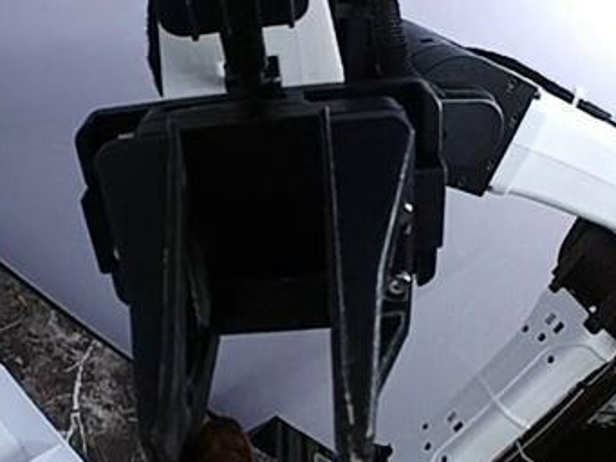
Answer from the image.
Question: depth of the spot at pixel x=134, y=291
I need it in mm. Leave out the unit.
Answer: 122

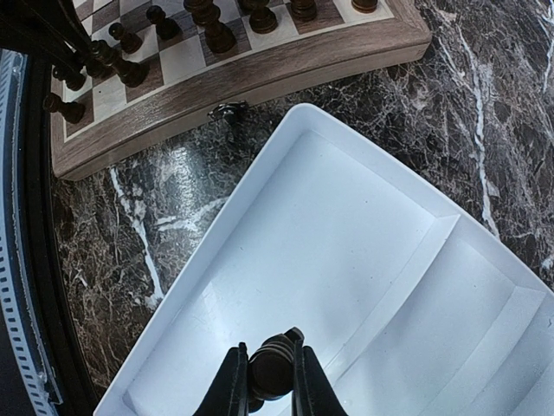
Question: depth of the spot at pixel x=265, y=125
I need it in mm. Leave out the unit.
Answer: 186

